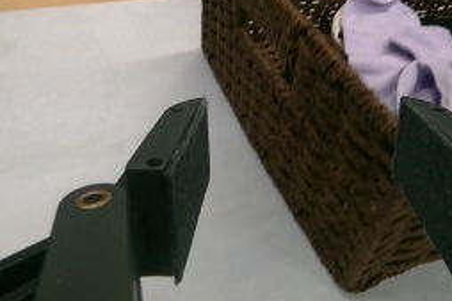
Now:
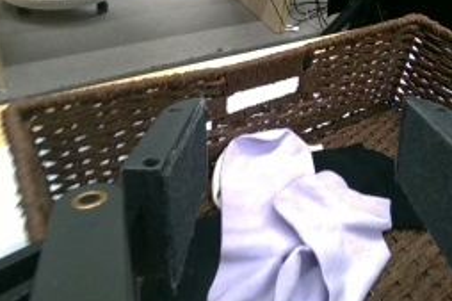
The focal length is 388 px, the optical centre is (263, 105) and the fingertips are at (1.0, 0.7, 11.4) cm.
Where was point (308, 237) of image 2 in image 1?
[422, 59]
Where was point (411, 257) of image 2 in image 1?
out of view
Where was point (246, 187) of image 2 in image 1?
[364, 30]
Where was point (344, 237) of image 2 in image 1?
[449, 72]
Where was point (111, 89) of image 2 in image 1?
out of view
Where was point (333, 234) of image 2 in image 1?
[441, 65]
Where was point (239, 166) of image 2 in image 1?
[356, 18]
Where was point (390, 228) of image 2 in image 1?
out of view
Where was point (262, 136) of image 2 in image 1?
out of view
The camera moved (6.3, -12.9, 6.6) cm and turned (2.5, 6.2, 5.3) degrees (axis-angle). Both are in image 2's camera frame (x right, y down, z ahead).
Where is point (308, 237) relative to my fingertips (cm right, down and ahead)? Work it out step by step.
Match in image 1: (422, 59)
Lens distortion: small
Without the rotation = (422, 59) rotated by (-2.5, -6.2, -5.3) degrees = (370, 65)
Parallax in y = 65 - 237 = -172 px
Pixels from centre = 65 - 105 = -40 px
Depth = (focal length * move down - pixels from centre * move ahead) / parallax = (388 * (-12.9) - (-40) * 6.6) / (-172) = (-5005.2 - (-264)) / (-172) = -4741.2 / (-172) = 27.6 cm
Right of the camera = (x - centre x) * depth / focal length = (308 - 263) * 27.6 / 388 = 3.2 cm
Down from the camera = (y - centre y) * depth / focal length = (237 - 105) * 27.6 / 388 = 9.4 cm
From the fingertips = (right, down, depth) - fingertips = (3.2, 9.4, 27.6) - (1.0, 0.7, 11.4) = (2.2, 8.7, 16.2) cm
Is that point where the fingertips would close? no
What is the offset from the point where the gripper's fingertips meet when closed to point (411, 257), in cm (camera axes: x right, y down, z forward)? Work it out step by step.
Match in image 1: out of view, so can't triangulate
Estimated depth ≈ 31.2 cm
Right of the camera = (x - centre x) * depth / focal length = (411 - 263) * 31.2 / 388 = 11.9 cm
Down from the camera = (y - centre y) * depth / focal length = (257 - 105) * 31.2 / 388 = 12.2 cm
From the fingertips = (right, down, depth) - fingertips = (11.9, 12.2, 31.2) - (1.0, 0.7, 11.4) = (10.9, 11.5, 19.8) cm
Is that point where the fingertips would close? no
